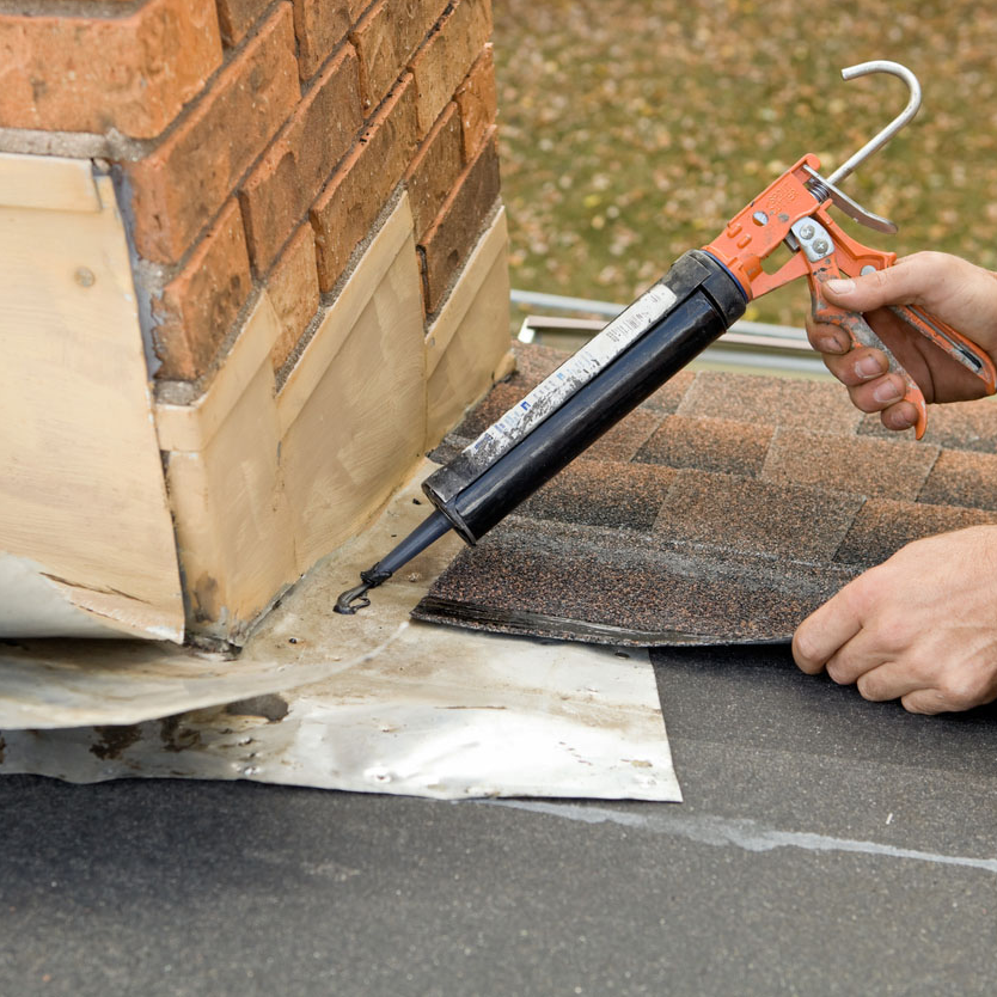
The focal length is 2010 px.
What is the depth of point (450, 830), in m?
0.790
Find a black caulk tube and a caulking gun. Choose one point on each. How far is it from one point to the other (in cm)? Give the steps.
Black caulk tube: pixel (569, 410), depth: about 90.8 cm
Caulking gun: pixel (677, 344), depth: about 91.9 cm
Offset across the image: about 5.9 cm
Depth offset = 91.9 - 90.8 = 1.1 cm
Straight-line distance = sqrt(offset across the image^2 + depth offset^2) = sqrt(5.9^2 + 1.1^2) = 6.0 cm
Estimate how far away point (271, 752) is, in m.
0.817
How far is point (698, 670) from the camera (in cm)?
89.1
